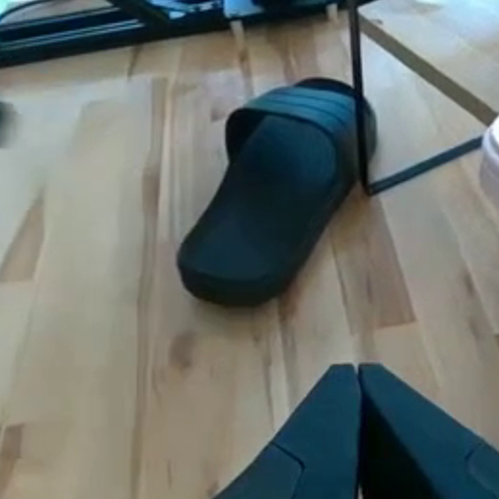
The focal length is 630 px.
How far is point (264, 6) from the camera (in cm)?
67.8
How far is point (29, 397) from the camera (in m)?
0.39
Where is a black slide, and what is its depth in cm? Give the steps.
Pixel: (293, 149)
Edge pixels: (226, 173), (332, 213)
Apparent span = sqrt((332 - 226)^2 + (213 - 173)^2) = 113 px
Actual span ≈ 8.7 cm
Depth = focal length * actual span / apparent span = 630 * 8.7 / 113 = 48.5 cm
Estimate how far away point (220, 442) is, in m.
0.35
